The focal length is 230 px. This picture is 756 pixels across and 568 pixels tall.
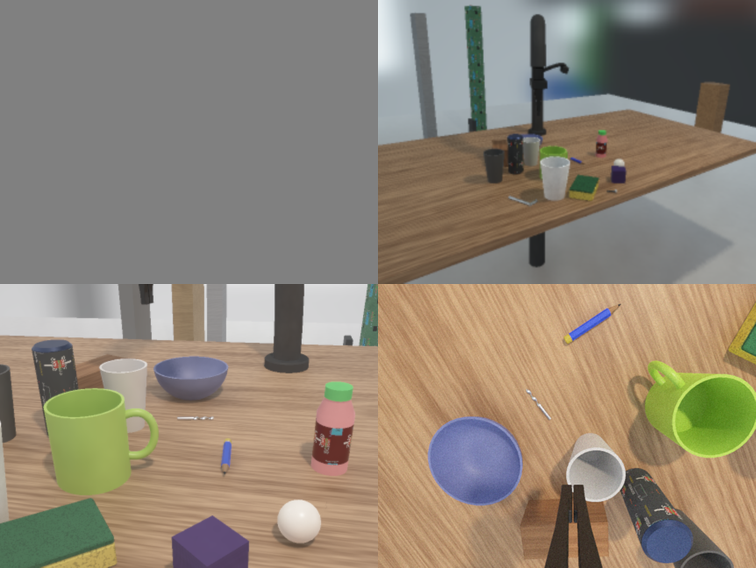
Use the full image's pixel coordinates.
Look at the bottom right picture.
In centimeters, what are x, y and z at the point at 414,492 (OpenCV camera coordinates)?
(-25.3, 11.0, 37.9)

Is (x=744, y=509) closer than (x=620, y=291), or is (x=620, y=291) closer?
(x=620, y=291)

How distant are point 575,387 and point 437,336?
207mm

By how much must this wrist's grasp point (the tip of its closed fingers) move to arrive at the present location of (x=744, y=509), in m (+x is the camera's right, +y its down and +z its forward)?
(0.283, 0.087, 0.199)

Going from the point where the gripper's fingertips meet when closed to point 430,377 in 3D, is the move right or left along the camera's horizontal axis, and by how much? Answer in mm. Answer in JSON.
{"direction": "left", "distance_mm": 204}

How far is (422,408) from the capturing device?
345mm

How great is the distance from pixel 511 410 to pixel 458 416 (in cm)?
8.2

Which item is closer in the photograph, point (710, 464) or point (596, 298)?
point (596, 298)

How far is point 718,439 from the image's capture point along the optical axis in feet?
0.901

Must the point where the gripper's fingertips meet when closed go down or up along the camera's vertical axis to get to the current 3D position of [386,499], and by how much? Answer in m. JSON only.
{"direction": "down", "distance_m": 0.075}

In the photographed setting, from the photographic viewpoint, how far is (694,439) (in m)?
0.301

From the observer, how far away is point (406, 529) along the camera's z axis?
0.397 m

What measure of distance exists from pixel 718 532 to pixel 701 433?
19.7cm

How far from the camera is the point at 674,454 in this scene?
1.153 ft

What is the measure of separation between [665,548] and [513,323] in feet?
1.075

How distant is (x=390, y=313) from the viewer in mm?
314

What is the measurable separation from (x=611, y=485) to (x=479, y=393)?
226mm

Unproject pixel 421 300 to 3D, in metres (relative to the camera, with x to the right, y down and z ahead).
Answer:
(-0.197, -0.169, 0.309)

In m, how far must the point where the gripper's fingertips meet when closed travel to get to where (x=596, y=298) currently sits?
0.255

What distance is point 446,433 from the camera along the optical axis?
317 millimetres

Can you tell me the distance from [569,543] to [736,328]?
36.9 cm

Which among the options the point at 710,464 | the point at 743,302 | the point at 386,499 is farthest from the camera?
the point at 386,499

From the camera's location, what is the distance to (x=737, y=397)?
26.1cm

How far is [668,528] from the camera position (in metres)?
0.230

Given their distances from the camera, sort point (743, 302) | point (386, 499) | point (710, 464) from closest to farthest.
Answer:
point (743, 302), point (710, 464), point (386, 499)

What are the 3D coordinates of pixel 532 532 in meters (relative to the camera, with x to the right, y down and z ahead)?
(-0.047, 0.146, 0.314)
